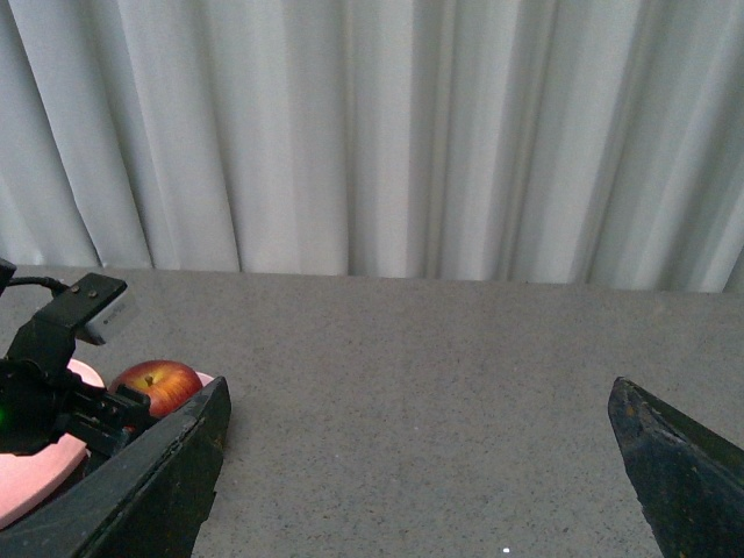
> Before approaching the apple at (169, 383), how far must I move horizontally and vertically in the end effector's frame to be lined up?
You'd move 18.2 centimeters left and 19.9 centimeters down.
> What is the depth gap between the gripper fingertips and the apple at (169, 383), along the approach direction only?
I'd say 22.1 centimeters.
